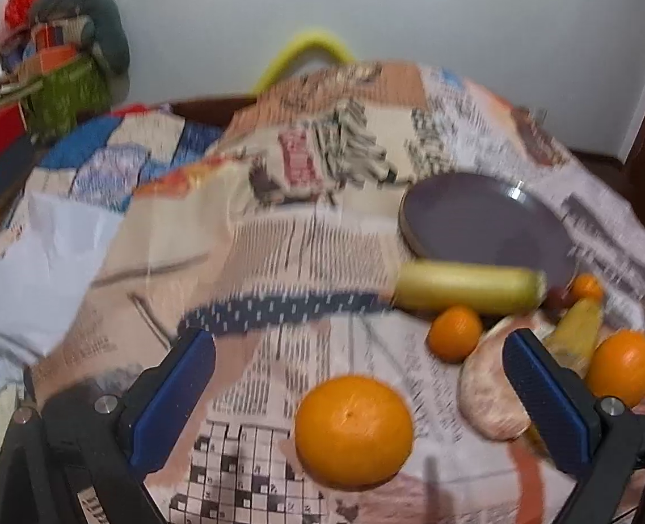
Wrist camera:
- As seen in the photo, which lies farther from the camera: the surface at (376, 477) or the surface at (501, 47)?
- the surface at (501, 47)
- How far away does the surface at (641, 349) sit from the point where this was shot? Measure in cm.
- around 15.7 cm
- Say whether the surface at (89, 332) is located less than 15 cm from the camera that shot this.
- no
